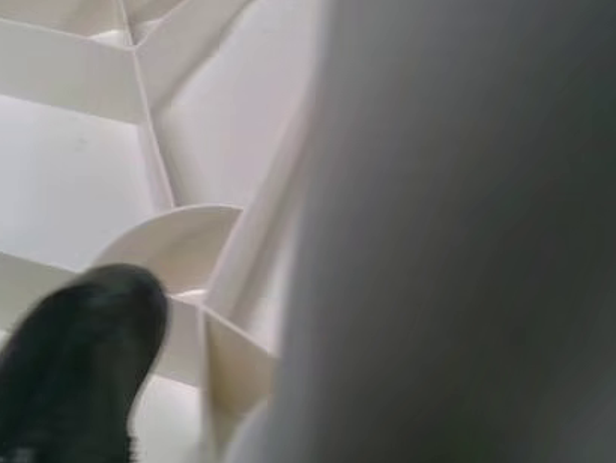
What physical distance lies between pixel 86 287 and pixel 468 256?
0.158 feet

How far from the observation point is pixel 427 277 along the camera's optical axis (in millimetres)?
73

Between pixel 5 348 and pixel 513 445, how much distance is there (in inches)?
2.26

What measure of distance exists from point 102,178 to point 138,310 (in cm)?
13.2

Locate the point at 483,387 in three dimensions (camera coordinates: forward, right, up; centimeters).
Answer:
(6.6, 1.9, -1.7)

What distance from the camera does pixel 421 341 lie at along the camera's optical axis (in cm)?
7.2

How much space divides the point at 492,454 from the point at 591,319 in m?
0.018

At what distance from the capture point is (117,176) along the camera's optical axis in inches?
7.87

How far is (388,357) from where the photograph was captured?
7.5 cm

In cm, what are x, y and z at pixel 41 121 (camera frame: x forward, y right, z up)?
(22.6, -10.3, 4.3)

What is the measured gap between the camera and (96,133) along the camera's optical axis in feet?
0.735

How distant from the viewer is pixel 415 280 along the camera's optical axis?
74 millimetres

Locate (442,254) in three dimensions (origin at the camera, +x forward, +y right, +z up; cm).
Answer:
(7.3, 1.6, -0.3)

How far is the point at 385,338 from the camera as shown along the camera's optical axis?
0.076 metres

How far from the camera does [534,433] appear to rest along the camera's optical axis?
0.214ft

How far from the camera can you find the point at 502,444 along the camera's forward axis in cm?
6.6
